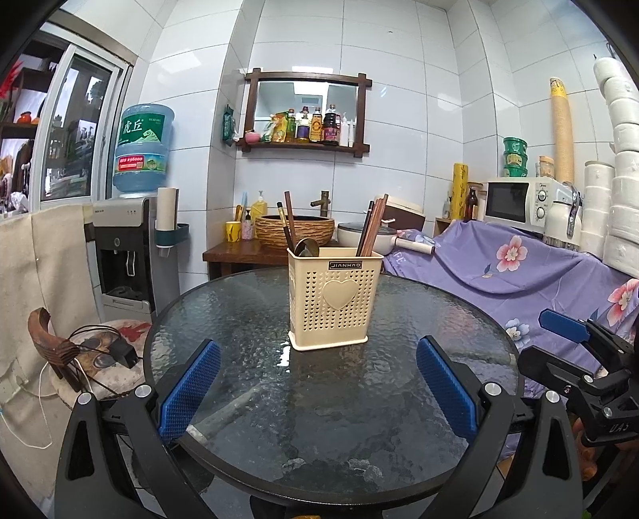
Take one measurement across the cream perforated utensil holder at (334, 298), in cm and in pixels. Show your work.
True size ≈ 16.8 cm
Opposite edges: (335, 247), (335, 345)
Size in pixels = 345 - 247 = 98 px
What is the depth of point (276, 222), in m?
1.021
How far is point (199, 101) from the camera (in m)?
0.852
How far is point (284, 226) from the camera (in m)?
0.386
